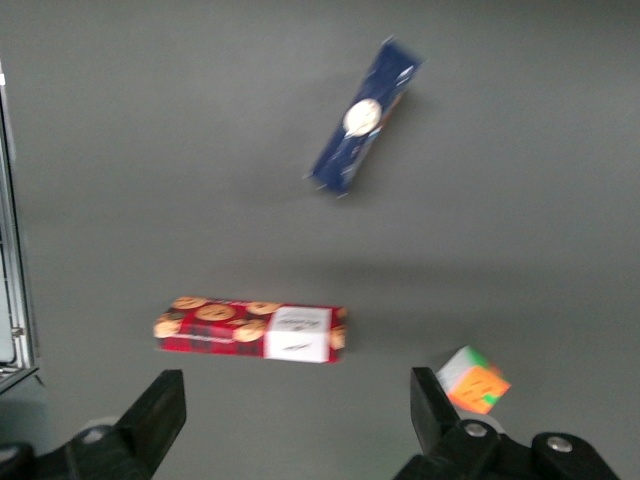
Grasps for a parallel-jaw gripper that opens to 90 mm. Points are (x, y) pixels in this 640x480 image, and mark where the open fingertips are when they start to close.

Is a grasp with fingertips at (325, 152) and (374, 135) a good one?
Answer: No

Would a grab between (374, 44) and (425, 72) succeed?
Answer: No

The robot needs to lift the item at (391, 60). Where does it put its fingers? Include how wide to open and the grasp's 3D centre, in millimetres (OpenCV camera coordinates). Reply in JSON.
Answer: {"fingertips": [[337, 110], [385, 139]], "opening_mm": 59, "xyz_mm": [41, -128, 412]}

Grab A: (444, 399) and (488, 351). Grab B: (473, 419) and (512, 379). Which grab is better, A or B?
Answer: A

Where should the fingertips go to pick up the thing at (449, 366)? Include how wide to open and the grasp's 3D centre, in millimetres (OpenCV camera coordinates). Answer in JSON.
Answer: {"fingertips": [[454, 402], [494, 362]], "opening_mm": 77, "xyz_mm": [203, 185, 519]}

